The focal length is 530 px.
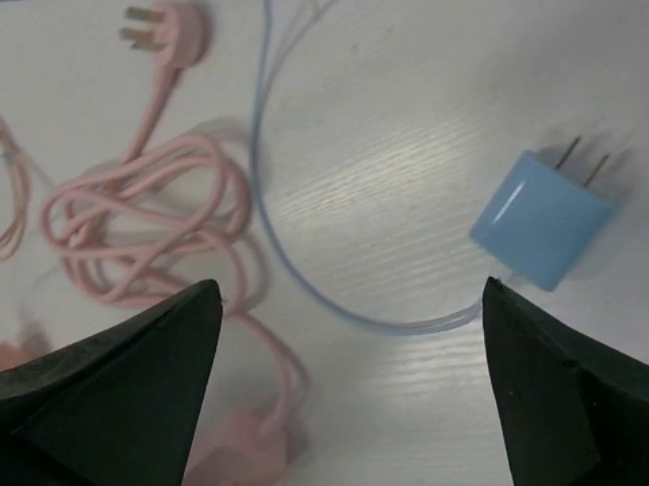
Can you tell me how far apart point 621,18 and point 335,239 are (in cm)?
16.6

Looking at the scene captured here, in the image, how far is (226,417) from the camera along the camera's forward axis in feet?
1.113

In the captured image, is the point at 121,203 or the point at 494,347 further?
the point at 121,203

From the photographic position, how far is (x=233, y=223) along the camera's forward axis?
12.54 inches

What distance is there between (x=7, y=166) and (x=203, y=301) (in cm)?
37.6

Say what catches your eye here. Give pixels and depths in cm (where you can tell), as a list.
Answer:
- coiled pink cord [141, 216]
- blue plug [544, 219]: 20.0 cm
- pale blue cable [256, 176]

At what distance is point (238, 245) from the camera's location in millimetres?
322

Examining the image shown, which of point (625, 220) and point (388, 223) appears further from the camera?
point (388, 223)

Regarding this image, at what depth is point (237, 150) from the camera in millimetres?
310

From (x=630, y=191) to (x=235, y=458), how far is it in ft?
0.837

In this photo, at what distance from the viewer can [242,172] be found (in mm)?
311

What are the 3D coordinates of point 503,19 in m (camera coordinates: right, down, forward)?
(0.077, -0.097, 0.220)

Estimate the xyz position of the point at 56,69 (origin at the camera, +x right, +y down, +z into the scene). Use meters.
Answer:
(-0.188, -0.122, 0.383)

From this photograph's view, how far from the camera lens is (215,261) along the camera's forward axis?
33.3cm

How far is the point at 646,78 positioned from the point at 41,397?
8.71 inches

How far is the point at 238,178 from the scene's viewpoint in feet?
1.021

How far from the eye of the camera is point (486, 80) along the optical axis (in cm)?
22.9

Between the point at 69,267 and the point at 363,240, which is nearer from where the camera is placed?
the point at 363,240
